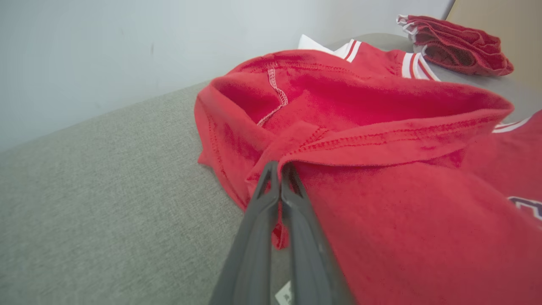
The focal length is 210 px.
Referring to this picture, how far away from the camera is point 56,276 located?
0.093m

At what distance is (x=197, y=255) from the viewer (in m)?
0.105

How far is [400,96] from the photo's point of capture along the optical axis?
152 millimetres

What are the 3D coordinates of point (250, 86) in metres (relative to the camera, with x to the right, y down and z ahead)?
(-0.015, -0.049, 0.165)

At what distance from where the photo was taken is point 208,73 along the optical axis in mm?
433

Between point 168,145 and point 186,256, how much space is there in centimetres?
8.8

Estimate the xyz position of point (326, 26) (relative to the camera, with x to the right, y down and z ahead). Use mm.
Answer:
(155, -326, 546)

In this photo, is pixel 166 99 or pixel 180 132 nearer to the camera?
pixel 180 132

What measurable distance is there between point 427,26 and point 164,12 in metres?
0.407

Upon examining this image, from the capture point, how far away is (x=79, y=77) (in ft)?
1.005

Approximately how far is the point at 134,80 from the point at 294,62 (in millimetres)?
318

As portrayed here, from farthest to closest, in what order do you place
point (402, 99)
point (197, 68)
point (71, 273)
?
point (197, 68), point (402, 99), point (71, 273)

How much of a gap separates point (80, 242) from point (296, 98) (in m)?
0.179

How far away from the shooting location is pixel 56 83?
0.293m

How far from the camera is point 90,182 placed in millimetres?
133

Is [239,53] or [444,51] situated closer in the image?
[444,51]

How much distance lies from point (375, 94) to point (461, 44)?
0.790 feet

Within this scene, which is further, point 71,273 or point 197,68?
point 197,68

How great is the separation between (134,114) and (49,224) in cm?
11.2

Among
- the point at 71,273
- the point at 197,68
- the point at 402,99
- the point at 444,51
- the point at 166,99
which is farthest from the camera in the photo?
the point at 197,68

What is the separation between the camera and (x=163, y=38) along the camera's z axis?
345 mm

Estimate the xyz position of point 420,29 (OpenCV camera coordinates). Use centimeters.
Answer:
(22.9, -17.7, 29.8)

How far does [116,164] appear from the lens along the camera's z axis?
145mm
